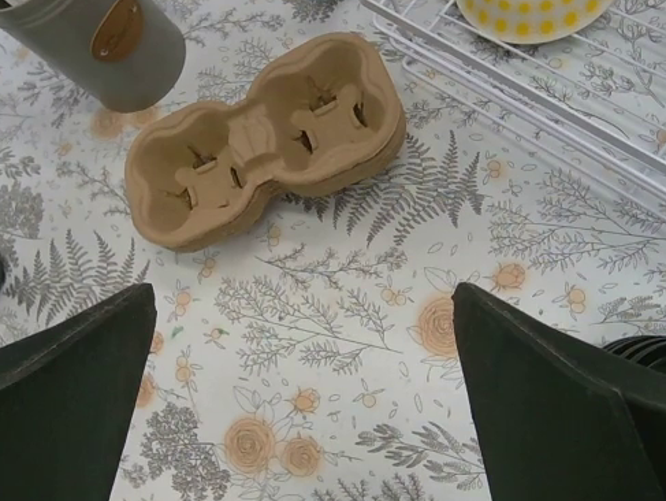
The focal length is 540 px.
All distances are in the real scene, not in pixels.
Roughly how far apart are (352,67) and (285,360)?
22.6cm

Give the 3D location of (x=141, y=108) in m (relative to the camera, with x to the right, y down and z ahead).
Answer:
(-0.182, -0.135, 0.498)

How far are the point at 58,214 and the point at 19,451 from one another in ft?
1.554

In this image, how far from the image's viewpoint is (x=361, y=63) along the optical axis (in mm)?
375

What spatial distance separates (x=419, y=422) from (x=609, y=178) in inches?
8.56

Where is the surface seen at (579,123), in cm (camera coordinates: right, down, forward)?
(13.0, -6.7, 28.7)

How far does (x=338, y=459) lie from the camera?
389 millimetres

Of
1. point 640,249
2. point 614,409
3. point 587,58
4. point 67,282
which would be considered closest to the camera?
point 614,409

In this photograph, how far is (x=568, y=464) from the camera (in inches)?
3.46

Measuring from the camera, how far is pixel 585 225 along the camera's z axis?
1.254 ft

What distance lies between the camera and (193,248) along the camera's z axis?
0.400m

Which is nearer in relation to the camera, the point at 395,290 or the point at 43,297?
the point at 395,290

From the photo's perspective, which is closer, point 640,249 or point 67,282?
point 640,249

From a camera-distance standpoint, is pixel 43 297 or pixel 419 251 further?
pixel 43 297

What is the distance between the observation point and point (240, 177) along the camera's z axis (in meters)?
0.417

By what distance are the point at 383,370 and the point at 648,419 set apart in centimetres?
33.4

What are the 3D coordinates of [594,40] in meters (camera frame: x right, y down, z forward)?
(0.198, -0.159, 0.408)

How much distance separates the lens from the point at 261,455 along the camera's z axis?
1.321 feet

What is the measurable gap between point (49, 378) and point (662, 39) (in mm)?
458

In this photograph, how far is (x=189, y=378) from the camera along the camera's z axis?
16.91 inches

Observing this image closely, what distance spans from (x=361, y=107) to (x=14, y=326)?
0.371m

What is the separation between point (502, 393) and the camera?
0.115 meters

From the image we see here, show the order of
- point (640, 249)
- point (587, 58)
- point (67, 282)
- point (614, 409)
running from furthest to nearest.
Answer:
point (67, 282), point (587, 58), point (640, 249), point (614, 409)
